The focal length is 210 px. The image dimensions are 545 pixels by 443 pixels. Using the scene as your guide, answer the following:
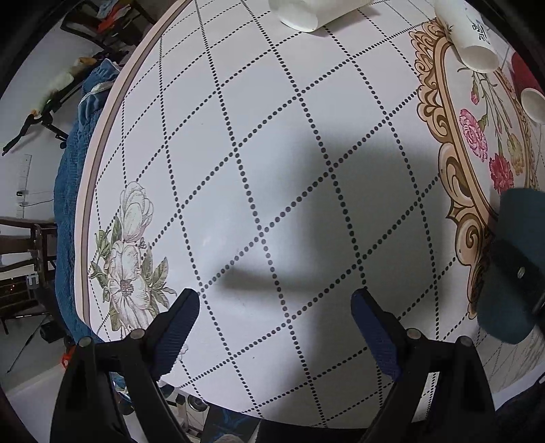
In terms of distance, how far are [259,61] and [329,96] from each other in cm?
7.1

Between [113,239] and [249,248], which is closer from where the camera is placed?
[249,248]

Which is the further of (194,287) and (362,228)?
(194,287)

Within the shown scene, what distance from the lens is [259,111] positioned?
0.14 metres

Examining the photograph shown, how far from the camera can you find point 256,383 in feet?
0.48

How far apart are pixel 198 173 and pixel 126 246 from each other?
0.10m

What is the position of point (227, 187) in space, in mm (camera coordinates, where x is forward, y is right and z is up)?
(144, -33, 31)

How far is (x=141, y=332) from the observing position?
6.7cm

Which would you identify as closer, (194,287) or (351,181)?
(351,181)

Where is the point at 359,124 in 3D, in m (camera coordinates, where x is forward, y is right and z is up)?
(0.126, 0.061, 0.077)

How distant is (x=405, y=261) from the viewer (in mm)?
125

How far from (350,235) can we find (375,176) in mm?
44

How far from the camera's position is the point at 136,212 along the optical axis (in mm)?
159

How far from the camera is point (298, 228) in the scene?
0.14m

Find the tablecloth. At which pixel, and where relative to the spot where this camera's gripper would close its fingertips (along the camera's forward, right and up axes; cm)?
(272, 170), offset (0.7, -0.1, 7.6)

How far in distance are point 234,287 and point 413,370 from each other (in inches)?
4.91

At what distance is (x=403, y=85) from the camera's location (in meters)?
0.12

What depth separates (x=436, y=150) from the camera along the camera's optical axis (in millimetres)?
116
